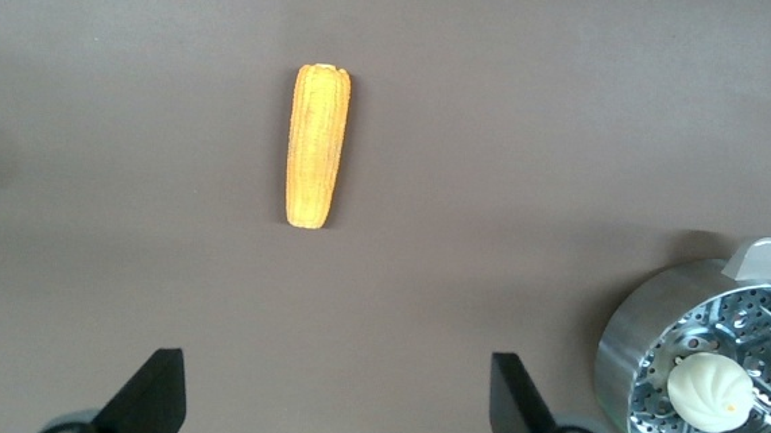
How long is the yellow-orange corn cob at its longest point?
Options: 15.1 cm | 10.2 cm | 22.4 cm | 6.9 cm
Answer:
15.1 cm
